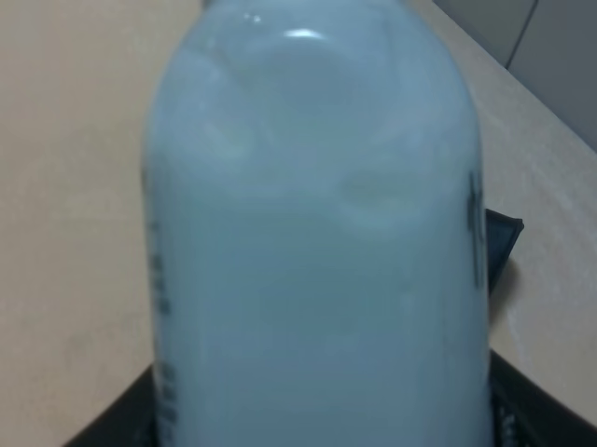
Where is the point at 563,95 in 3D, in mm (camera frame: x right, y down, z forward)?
(119, -58, 260)

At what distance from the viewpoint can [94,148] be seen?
0.846 feet

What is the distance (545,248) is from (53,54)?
0.245 metres

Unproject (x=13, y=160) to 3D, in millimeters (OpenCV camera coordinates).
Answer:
(-126, -28, 252)

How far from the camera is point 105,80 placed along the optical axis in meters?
0.276

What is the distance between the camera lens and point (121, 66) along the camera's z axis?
282 millimetres

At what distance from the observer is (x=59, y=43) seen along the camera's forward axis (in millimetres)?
286

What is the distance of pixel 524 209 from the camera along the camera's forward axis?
0.244 meters

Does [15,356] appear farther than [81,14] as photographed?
No

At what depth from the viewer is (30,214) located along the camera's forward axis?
24.0 centimetres

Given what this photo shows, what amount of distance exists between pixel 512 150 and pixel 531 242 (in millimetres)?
47

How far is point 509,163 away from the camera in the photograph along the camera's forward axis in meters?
0.256

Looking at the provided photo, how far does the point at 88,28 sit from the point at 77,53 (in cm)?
1.9

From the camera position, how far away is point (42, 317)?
22.0 cm

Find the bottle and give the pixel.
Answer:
(317, 242)

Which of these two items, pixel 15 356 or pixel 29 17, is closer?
pixel 15 356

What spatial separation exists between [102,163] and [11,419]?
111 millimetres
